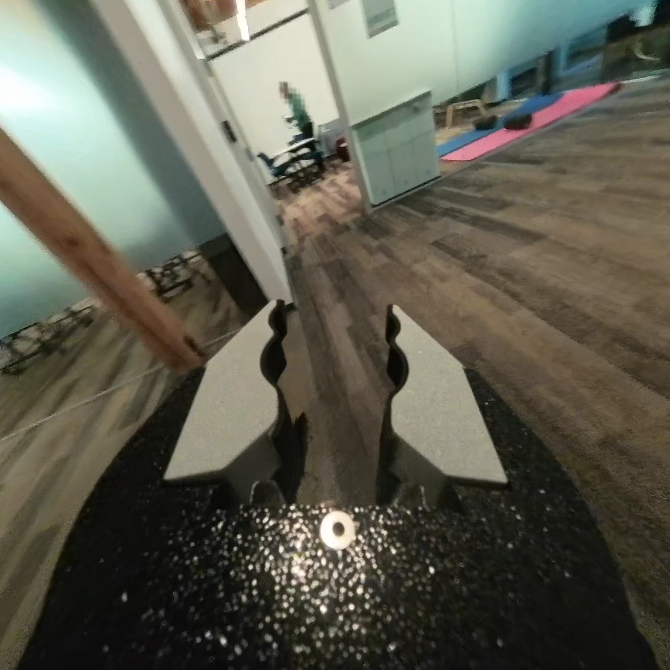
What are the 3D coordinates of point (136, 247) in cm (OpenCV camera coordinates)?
(-129.4, -57.3, 183.6)

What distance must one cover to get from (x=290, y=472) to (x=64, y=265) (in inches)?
60.80

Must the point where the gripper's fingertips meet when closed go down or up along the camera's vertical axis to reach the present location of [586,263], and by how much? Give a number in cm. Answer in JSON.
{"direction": "up", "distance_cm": 32.9}

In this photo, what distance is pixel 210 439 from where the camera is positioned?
2.73 inches

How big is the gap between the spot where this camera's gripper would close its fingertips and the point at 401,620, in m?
0.13

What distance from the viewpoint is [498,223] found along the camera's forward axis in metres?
1.93

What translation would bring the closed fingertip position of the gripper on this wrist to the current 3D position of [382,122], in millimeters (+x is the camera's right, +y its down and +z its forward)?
(460, -2025, 2544)

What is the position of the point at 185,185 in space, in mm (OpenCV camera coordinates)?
(-919, -919, 1731)

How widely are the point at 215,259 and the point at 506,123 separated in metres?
3.93

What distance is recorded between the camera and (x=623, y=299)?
1127 millimetres

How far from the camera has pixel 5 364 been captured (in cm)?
354.7

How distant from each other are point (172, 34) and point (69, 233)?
170.3cm

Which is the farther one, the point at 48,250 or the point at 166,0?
the point at 166,0

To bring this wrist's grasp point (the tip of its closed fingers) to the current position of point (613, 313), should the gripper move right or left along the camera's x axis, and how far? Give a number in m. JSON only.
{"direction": "right", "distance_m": 1.085}

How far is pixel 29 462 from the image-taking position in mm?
1833

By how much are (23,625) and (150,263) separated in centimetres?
177.6

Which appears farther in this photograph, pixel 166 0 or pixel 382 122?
pixel 382 122

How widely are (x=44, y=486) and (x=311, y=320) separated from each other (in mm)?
1788

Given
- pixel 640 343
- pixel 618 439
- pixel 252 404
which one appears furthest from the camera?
pixel 640 343

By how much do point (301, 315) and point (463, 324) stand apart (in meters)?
1.05

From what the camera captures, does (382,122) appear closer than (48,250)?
No

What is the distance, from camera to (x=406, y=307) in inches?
63.16

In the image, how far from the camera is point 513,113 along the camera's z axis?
3.90 meters

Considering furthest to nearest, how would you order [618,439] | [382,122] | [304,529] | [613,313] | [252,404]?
1. [382,122]
2. [613,313]
3. [618,439]
4. [252,404]
5. [304,529]

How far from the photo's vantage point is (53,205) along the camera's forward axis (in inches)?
52.33

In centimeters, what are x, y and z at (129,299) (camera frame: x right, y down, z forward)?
(-117.7, -20.3, 160.8)

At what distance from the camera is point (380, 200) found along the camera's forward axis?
3.07 meters
